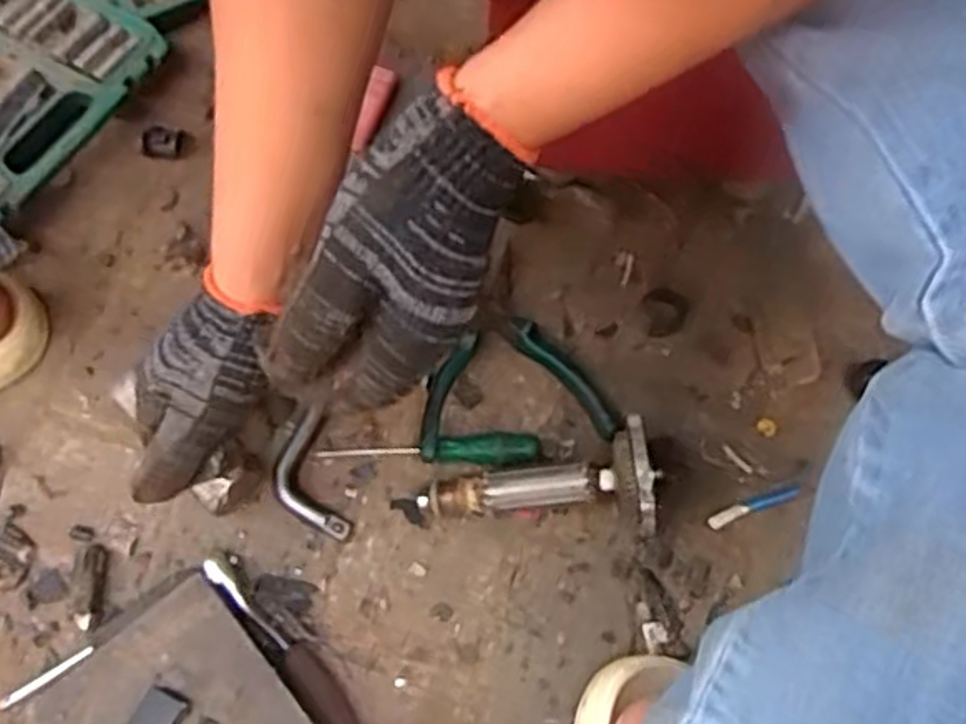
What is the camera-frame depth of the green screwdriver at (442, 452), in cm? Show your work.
Opposite edges: (317, 452), (542, 451)
Actual span across the line of sight ~ 14.7 cm
Span in the image = sqrt((542 - 317)**2 + (452 - 451)**2) = 225 px
Focal length ~ 940 px
Distance = focal length * actual span / span in the image = 940 * 14.7 / 225 = 61.4 cm
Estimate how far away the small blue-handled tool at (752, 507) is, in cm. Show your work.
Opposite edges: (706, 525), (800, 486)
Actual span across the line of sight ~ 6.5 cm
Span in the image = sqrt((800 - 706)**2 + (525 - 486)**2) = 102 px
Distance = focal length * actual span / span in the image = 940 * 6.5 / 102 = 59.9 cm
